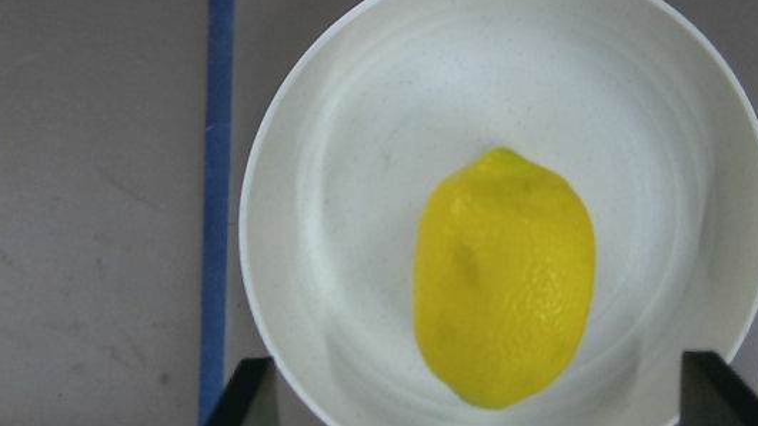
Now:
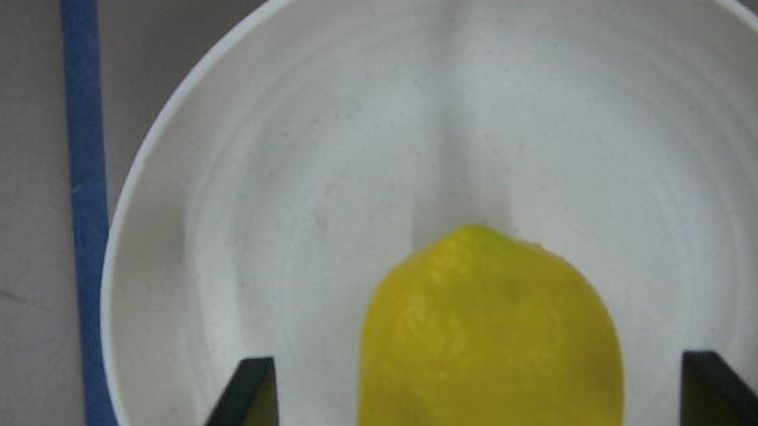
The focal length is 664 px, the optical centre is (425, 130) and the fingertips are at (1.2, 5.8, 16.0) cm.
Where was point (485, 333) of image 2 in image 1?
[510, 208]
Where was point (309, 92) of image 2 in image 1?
[383, 63]
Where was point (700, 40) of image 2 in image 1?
[653, 38]
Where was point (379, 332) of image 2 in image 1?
[438, 212]
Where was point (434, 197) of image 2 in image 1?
[466, 142]
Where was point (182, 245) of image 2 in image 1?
[289, 168]
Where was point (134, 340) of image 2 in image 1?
[257, 232]
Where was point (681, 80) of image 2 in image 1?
[640, 66]
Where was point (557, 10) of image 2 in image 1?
[557, 13]
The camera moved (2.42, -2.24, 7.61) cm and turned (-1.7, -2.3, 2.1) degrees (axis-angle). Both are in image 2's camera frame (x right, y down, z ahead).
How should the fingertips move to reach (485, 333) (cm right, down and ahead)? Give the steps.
Same point in image 1: (510, 208)
Lens distortion: small
Corrected for the turn = (510, 208) rotated by (1.7, 2.3, -2.1) degrees = (539, 185)
Parallax in y = 185 − 333 = -148 px
Pixels from centre = 185 − 130 = 55 px
Depth = (focal length × move down − pixels from centre × move ahead) ÷ parallax = (664 × (-2.24) − 55 × 7.61) ÷ (-148) = (-1487.36 − 418.55) ÷ (-148) = -1905.91 ÷ (-148) = 12.9 cm
Right of the camera = (x − centre x) × depth ÷ focal length = (485 − 425) × 12.9 ÷ 664 = 1.2 cm
Down from the camera = (y − centre y) × depth ÷ focal length = (333 − 130) × 12.9 ÷ 664 = 3.9 cm
Offset = (right, down, depth) − fingertips = (1.2, 3.9, 12.9) − (1.2, 5.8, 16.0) = (0.0, -1.9, -3.1) cm
Between the fingers? no
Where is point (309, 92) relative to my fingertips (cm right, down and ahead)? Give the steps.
Same point in image 1: (383, 63)
Lens distortion: small
Corrected for the turn = (383, 63) rotated by (1.7, 2.3, -2.1) degrees = (407, 44)
Parallax in x = 407 − 309 = 98 px
Pixels from centre = 407 − 425 = -18 px
Depth = (focal length × move right − pixels from centre × move ahead) ÷ parallax = (664 × 2.42 − (-18) × 7.61) ÷ 98 = (1606.88 − (-136.98)) ÷ 98 = 1743.86 ÷ 98 = 17.8 cm
Right of the camera = (x − centre x) × depth ÷ focal length = (309 − 425) × 17.8 ÷ 664 = -3.1 cm
Down from the camera = (y − centre y) × depth ÷ focal length = (92 − 130) × 17.8 ÷ 664 = -1.0 cm
Offset = (right, down, depth) − fingertips = (-3.1, -1.0, 17.8) − (1.2, 5.8, 16.0) = (-4.3, -6.8, 1.8) cm
Between the fingers? no
